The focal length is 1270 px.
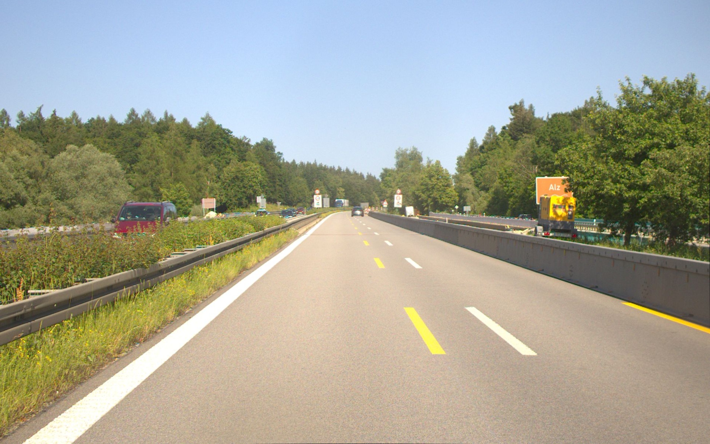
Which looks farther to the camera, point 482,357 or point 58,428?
point 482,357

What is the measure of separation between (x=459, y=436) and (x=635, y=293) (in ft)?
41.8

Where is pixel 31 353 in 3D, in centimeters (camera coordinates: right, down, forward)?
(-244, 103, 964)

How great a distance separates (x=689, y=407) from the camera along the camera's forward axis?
9627 millimetres

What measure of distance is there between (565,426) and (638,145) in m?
37.4

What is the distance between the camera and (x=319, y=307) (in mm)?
18763

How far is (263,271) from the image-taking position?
92.6 ft

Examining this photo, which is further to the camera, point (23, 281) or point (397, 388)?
point (23, 281)

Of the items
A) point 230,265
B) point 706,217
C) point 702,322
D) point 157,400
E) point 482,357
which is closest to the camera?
point 157,400

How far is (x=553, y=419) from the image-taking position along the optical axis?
9.05 m

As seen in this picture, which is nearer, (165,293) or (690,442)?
(690,442)

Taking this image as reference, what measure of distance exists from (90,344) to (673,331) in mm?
7367

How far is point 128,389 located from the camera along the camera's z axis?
1039 cm

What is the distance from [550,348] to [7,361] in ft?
20.3

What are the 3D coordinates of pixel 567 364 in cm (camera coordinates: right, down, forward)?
(205, 140, 1215)

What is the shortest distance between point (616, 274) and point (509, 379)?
449 inches

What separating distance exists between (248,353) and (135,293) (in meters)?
2.70

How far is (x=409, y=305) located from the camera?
1909cm

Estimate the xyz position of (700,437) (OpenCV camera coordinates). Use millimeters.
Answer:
(2291, 1435, 8340)

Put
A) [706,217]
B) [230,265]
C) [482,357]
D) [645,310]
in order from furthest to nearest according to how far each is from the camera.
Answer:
1. [706,217]
2. [230,265]
3. [645,310]
4. [482,357]

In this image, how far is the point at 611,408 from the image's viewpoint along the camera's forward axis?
9.51 metres

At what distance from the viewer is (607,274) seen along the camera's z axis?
22770 mm

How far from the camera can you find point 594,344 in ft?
45.5
